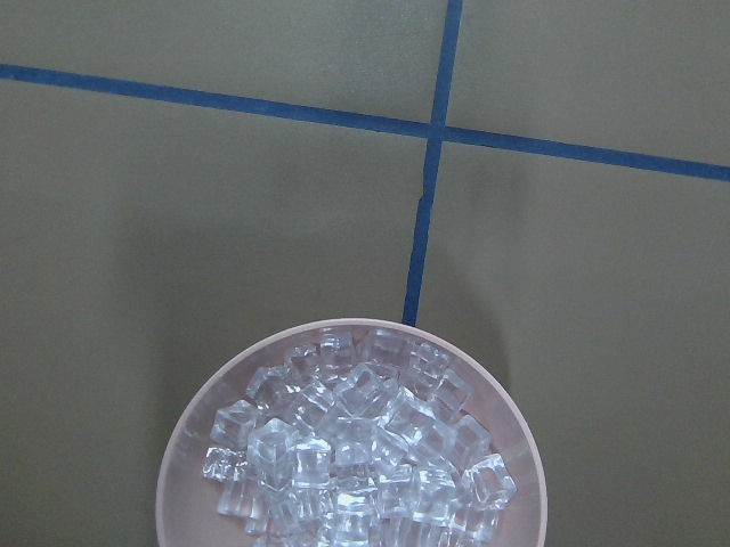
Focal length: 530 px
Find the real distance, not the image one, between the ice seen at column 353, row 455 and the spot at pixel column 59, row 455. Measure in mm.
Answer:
The 3D distance between the ice seen at column 353, row 455 and the spot at pixel column 59, row 455 comes to 213 millimeters.
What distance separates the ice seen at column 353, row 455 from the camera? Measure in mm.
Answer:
The z-distance from the camera to the ice seen at column 353, row 455 is 308 millimeters.
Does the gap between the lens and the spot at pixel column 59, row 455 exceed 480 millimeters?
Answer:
No
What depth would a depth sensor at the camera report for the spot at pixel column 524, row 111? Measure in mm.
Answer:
The range from the camera to the spot at pixel column 524, row 111 is 362 millimeters.
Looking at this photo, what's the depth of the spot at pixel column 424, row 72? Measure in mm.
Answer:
The depth of the spot at pixel column 424, row 72 is 360 millimeters.
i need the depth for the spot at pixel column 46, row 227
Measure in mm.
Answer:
In this image, the depth of the spot at pixel column 46, row 227 is roughly 359 millimeters.
